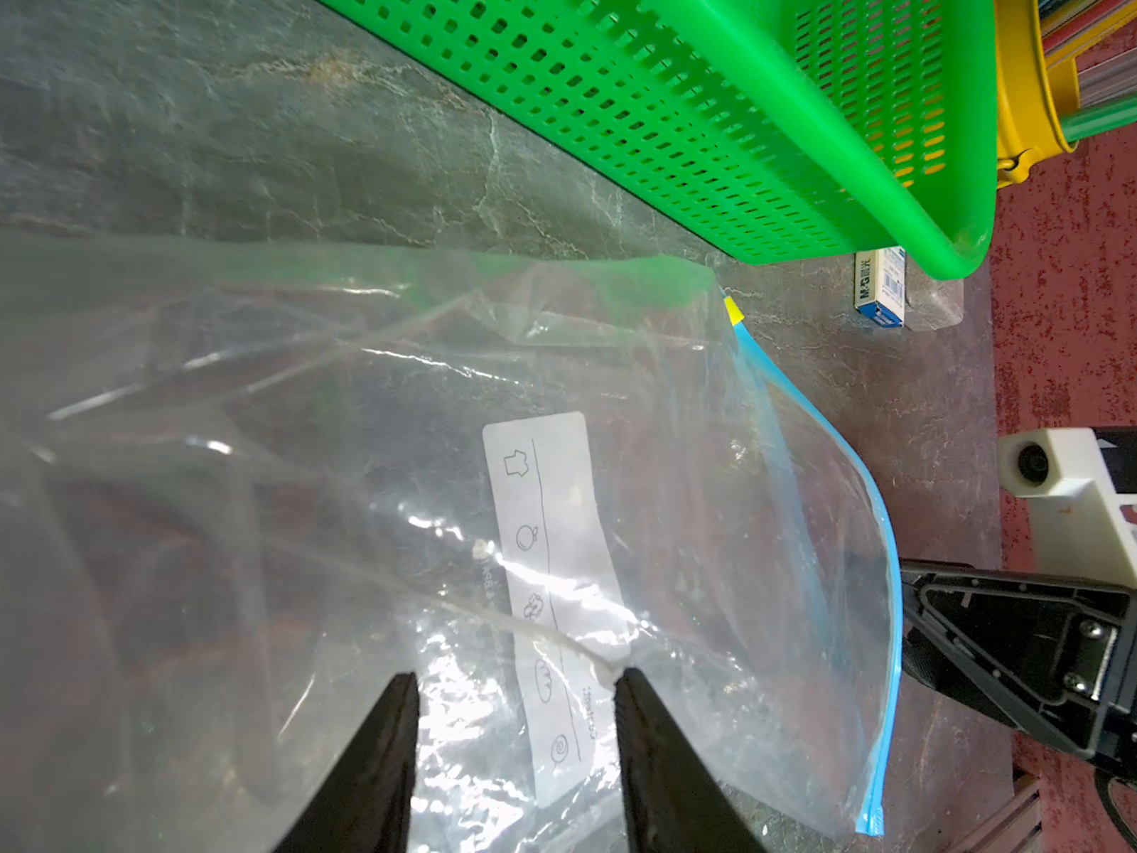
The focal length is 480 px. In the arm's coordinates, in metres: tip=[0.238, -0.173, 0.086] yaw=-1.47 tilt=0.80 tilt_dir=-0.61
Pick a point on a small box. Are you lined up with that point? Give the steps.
Small box: pixel (879, 268)
Where the gripper would land if lowered vertically: (388, 608)
Error right in the picture ≈ 0.358 m
Error up in the picture ≈ 0.184 m
Picture right, in the arm's axes = (cos(yaw), sin(yaw)) = (cos(-1.47), sin(-1.47)) = (0.101, -0.995)
Picture up, in the arm's axes = (-sin(yaw), cos(yaw)) = (0.995, 0.101)
Move = error right × picture right + error up × picture up = 0.358 × (0.101, -0.995) + 0.184 × (0.995, 0.101) = (0.219, -0.338) m
Target = tip + move = (0.238, -0.173) + (0.219, -0.338) = (0.457, -0.511) m
Distance to move = √(0.219² + (-0.338)²) = 0.403 m
Lined up (within 0.02 m)? 0.403 ≥ 0.02, so no
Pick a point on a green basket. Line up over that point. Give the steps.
Green basket: pixel (799, 126)
Where the gripper would land if lowered vertically: (388, 608)
Error right in the picture ≈ 0.083 m
Error up in the picture ≈ 0.132 m
Picture right, in the arm's axes = (cos(yaw), sin(yaw)) = (cos(-1.47), sin(-1.47)) = (0.101, -0.995)
Picture up, in the arm's axes = (-sin(yaw), cos(yaw)) = (0.995, 0.101)
Move = error right × picture right + error up × picture up = 0.083 × (0.101, -0.995) + 0.132 × (0.995, 0.101) = (0.140, -0.069) m
Target = tip + move = (0.238, -0.173) + (0.140, -0.069) = (0.378, -0.242) m
Distance to move = √(0.140² + (-0.069)²) = 0.156 m
Lined up to begin with (within 0.02 m)? 0.156 ≥ 0.02, so no
